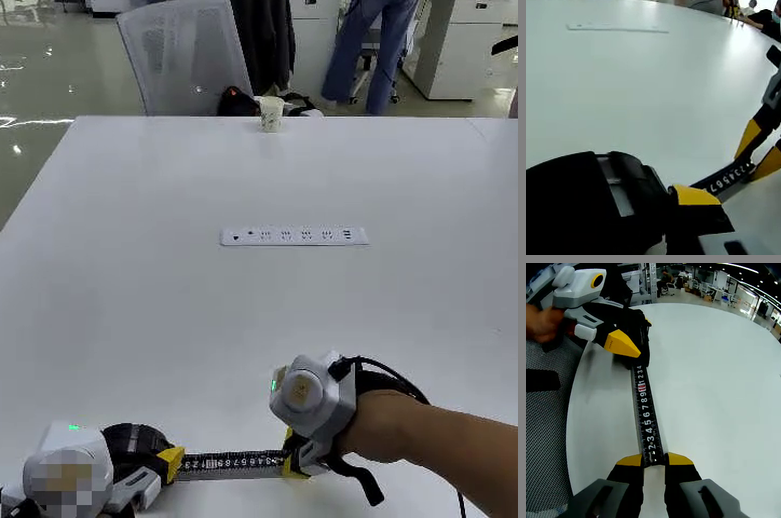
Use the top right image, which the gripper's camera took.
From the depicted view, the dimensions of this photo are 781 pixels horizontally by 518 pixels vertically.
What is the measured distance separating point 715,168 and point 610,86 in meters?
0.18

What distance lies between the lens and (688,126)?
0.27m

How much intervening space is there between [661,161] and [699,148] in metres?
0.06

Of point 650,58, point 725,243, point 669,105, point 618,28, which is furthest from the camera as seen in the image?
point 618,28

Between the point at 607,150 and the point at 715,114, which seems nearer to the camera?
the point at 607,150

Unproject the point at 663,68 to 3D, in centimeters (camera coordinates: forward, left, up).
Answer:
(39.0, -2.1, 10.9)

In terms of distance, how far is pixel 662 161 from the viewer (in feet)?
0.71

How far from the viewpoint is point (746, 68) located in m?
0.54

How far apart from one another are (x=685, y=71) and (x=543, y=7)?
0.56 meters

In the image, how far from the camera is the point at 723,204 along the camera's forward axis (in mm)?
196

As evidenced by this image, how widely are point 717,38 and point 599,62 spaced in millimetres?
554

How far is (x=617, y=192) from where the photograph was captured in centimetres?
7.8

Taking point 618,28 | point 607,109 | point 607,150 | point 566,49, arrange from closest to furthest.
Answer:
point 607,150
point 607,109
point 566,49
point 618,28

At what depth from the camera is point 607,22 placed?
553 millimetres

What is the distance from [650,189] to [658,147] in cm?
14.3

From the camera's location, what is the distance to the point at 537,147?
0.18 m

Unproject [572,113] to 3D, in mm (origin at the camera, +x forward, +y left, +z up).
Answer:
(232, 92, 15)

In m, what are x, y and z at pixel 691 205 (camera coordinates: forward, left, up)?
(0.096, -0.020, -0.036)

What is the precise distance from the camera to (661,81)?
1.132 feet

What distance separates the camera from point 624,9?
76.1cm

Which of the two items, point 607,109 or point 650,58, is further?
point 650,58

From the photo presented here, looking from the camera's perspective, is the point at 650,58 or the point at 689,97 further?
the point at 650,58

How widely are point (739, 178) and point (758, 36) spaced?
1.28 m
